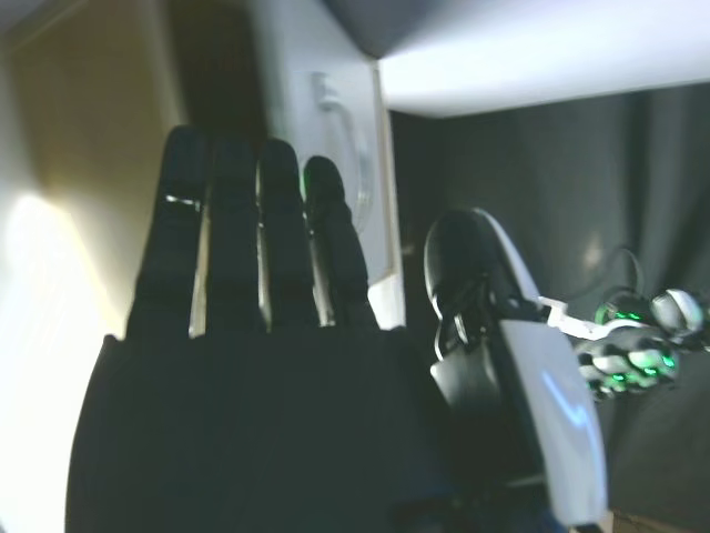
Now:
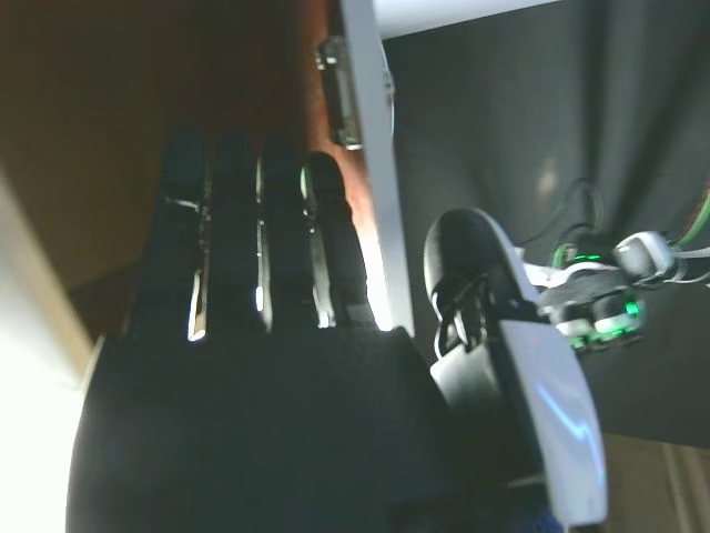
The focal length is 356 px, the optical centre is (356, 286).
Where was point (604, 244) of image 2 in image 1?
[644, 306]
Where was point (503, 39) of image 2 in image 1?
[552, 122]
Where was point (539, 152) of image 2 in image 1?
[583, 223]
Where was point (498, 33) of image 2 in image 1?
[548, 117]
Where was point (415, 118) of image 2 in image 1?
[468, 184]
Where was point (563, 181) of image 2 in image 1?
[606, 251]
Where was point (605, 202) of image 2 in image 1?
[647, 273]
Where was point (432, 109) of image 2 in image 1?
[484, 178]
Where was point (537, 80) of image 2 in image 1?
[583, 159]
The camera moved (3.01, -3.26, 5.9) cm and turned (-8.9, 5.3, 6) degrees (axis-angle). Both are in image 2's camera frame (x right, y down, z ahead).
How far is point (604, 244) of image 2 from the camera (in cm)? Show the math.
Same point in image 1: (644, 306)
Lens distortion: too large to triangulate
Depth: about 40.3 cm
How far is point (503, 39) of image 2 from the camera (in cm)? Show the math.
Same point in image 1: (552, 122)
Lens distortion: too large to triangulate
Depth: about 66.4 cm
